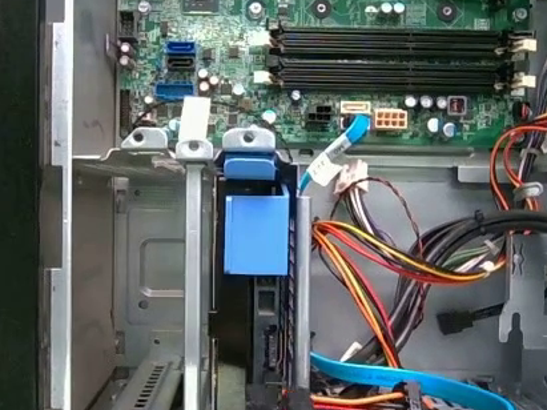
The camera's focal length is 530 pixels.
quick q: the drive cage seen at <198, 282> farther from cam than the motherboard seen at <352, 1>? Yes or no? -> no
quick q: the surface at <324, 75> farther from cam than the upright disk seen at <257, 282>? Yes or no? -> yes
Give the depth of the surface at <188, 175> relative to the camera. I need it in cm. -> 17.7cm
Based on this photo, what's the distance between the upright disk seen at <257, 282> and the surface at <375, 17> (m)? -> 0.208m
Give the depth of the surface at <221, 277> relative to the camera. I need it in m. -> 0.178m
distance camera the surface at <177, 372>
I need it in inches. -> 11.7in
